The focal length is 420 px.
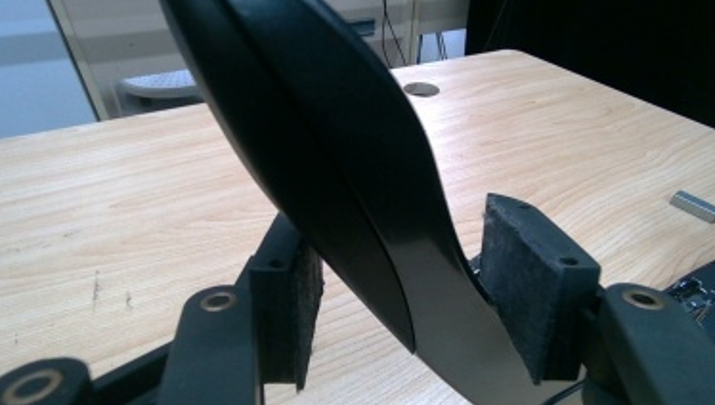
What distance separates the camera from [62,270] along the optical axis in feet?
0.991

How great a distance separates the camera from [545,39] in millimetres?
1271

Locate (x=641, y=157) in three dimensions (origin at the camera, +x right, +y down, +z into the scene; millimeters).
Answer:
(298, -47, 431)

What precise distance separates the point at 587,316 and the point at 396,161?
0.133ft

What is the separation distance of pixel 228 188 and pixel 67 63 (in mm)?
1137

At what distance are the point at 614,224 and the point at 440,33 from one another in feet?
5.268

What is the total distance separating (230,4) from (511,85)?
59.9cm

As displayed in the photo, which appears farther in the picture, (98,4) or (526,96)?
(98,4)

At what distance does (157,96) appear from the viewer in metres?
1.783

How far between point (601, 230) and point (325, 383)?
25.7 cm

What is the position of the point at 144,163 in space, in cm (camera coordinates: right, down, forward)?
(-21.4, -3.9, 41.6)

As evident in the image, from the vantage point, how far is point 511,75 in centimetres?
61.6

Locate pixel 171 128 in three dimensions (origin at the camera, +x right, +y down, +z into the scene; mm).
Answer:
(-213, -84, 474)

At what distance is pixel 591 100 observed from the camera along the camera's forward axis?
547 mm

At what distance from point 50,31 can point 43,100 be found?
0.655ft

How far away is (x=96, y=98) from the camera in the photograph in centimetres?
130.0

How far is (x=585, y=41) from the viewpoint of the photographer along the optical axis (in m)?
1.159

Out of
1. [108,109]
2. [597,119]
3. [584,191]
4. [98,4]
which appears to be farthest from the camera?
[108,109]

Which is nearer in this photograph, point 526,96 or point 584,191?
point 584,191

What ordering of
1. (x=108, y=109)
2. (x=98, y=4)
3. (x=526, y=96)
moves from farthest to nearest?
1. (x=108, y=109)
2. (x=98, y=4)
3. (x=526, y=96)

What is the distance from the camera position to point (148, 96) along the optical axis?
1785 millimetres

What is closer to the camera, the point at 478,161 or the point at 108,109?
the point at 478,161

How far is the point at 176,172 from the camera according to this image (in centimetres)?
40.2
